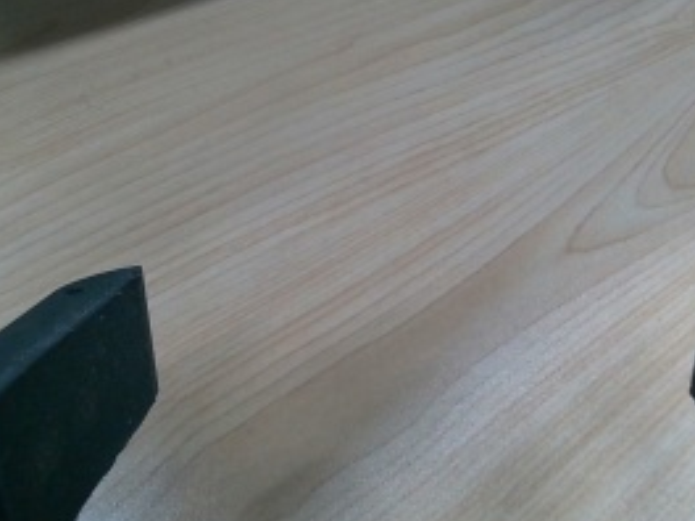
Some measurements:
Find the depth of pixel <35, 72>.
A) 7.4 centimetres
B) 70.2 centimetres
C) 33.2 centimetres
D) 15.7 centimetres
D
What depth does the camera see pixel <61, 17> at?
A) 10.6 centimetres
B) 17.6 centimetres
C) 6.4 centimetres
B
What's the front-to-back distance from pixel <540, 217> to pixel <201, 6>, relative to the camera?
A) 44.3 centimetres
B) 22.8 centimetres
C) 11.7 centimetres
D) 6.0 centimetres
D
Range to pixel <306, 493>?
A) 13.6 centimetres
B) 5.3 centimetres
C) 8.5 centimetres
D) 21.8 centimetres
C
